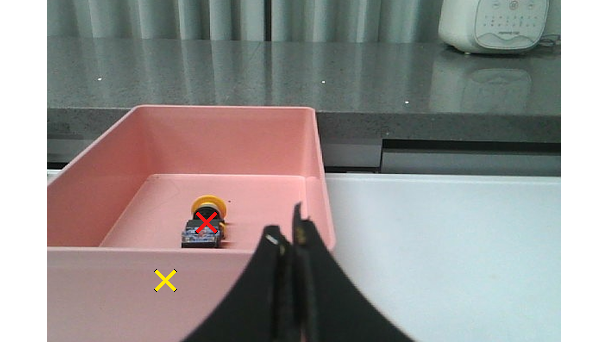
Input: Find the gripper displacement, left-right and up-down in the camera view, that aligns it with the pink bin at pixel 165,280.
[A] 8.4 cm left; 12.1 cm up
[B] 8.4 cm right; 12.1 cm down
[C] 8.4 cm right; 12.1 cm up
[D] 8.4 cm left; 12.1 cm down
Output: [D] 8.4 cm left; 12.1 cm down
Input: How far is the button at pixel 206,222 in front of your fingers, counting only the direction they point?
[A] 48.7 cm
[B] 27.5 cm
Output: [B] 27.5 cm
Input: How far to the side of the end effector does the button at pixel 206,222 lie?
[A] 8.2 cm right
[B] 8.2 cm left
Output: [B] 8.2 cm left
